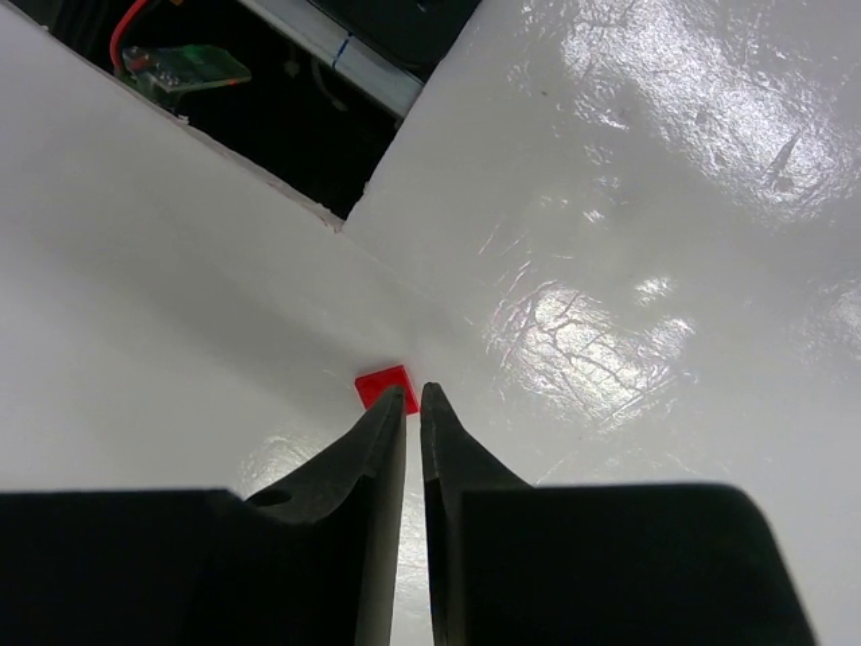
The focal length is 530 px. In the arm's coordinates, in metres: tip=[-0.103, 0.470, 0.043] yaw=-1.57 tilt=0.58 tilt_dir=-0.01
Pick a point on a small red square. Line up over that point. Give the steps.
Small red square: pixel (398, 376)
Where the gripper would land: (416, 369)
Offset right in the picture ≈ -0.006 m
Offset up in the picture ≈ -0.002 m
Picture right, in the arm's axes = (cos(yaw), sin(yaw)) = (cos(-1.57), sin(-1.57)) = (0.001, -1.000)
Picture up, in the arm's axes = (-sin(yaw), cos(yaw)) = (1.000, 0.001)
Move = offset right × picture right + offset up × picture up = -0.006 × (0.001, -1.000) + (-0.002) × (1.000, 0.001) = (-0.002, 0.006) m
New position = tip + move = (-0.103, 0.470) + (-0.002, 0.006) = (-0.105, 0.476) m
Length of the move = √((-0.002)² + 0.006²) = 0.006 m
Lined up before the move (within 0.02 m)? 0.006 < 0.02, so yes
